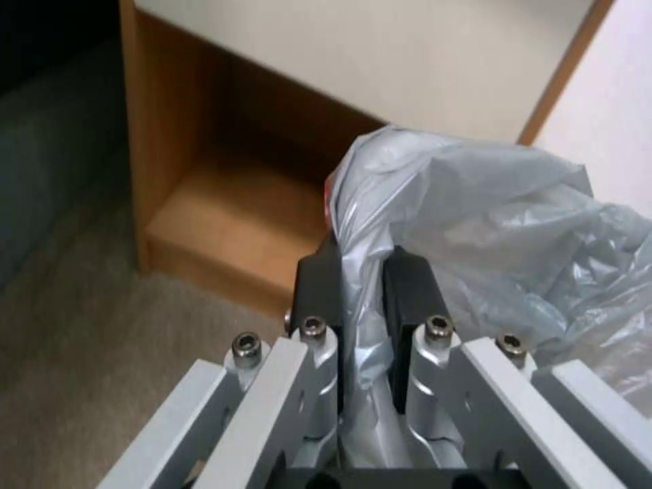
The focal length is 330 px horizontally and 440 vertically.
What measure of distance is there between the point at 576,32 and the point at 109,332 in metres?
0.534

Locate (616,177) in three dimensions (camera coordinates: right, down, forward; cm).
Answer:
(57.3, -9.5, 64.8)

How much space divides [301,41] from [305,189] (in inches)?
11.95

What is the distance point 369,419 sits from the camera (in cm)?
10.4

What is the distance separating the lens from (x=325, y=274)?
0.380ft

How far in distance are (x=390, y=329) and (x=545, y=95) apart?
269 mm

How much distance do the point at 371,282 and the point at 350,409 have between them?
0.032 metres

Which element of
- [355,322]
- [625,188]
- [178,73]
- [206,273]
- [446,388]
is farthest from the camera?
[625,188]

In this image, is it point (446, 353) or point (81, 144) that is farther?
point (81, 144)

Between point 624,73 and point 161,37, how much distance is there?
715mm

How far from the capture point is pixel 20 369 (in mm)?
367

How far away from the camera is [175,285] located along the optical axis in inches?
18.81

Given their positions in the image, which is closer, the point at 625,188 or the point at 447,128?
the point at 447,128

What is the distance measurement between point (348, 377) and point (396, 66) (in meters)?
0.237

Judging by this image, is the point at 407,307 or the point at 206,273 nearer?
the point at 407,307

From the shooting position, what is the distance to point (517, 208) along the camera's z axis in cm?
14.3

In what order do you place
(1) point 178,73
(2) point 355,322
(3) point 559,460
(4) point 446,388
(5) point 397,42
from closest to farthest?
(3) point 559,460 < (4) point 446,388 < (2) point 355,322 < (5) point 397,42 < (1) point 178,73

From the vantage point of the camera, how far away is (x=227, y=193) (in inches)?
20.43

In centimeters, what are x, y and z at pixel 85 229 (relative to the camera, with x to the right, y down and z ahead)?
(-34.5, -1.3, 48.1)

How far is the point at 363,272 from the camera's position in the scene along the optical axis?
116mm

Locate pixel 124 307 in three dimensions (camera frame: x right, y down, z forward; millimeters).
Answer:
(-263, 64, 440)

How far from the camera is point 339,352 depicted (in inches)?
3.99

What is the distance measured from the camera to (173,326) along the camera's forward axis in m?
0.445
